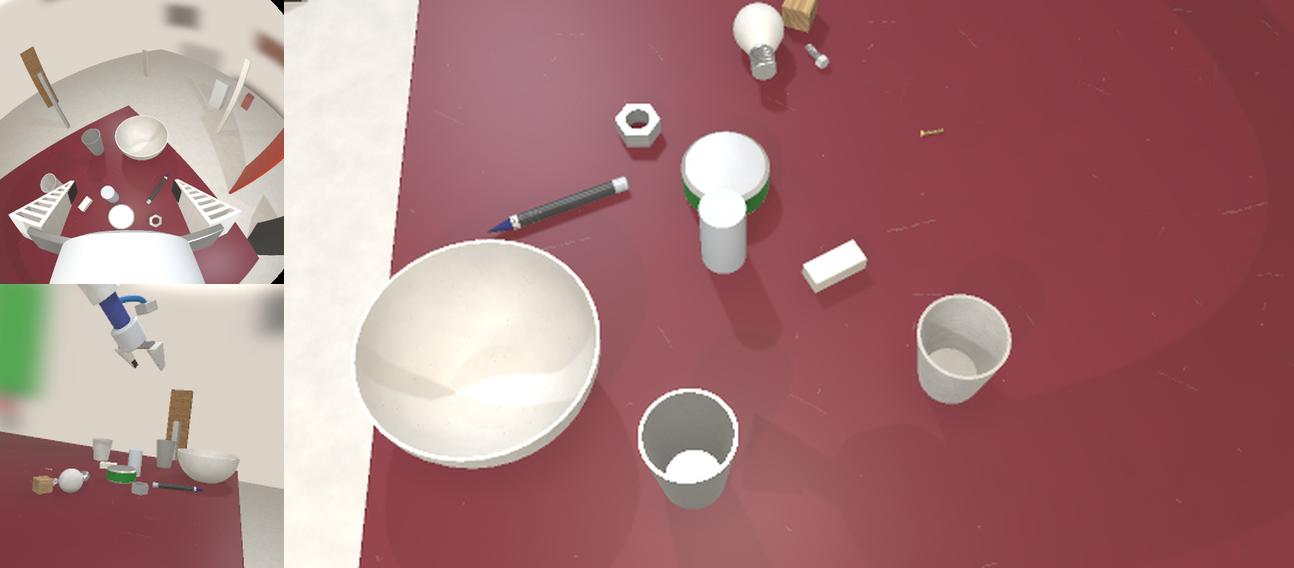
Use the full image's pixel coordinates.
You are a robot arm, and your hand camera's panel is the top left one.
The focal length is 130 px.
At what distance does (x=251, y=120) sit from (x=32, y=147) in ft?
13.877

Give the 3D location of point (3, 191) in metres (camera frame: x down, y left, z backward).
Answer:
(0.297, 0.783, -0.355)

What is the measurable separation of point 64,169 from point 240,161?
1977mm

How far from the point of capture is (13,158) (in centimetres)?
145.7

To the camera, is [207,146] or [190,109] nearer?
[207,146]

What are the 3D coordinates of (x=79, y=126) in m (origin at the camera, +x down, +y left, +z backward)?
(-0.248, 1.001, -1.841)

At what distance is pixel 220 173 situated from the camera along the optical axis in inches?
52.22

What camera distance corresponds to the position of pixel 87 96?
7.818 ft

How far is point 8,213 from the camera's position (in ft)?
0.967

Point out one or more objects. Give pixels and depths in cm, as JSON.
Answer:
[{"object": "nut", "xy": [157, 224], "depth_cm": 33.6}, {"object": "block", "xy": [85, 203], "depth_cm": 37.3}, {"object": "cup", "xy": [92, 137], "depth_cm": 50.0}, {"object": "can", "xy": [121, 217], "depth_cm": 33.9}, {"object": "bowl", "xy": [141, 137], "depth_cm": 56.0}, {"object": "cylinder", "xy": [109, 193], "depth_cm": 34.1}]

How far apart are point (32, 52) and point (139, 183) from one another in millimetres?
2844

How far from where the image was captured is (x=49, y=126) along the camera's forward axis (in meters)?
1.892

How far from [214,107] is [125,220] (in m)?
2.393

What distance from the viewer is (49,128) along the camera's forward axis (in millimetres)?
1867

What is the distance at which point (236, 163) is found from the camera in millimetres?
1390

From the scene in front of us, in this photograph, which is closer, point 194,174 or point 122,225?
point 122,225

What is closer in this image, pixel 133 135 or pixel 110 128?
pixel 133 135

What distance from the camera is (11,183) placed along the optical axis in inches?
15.66
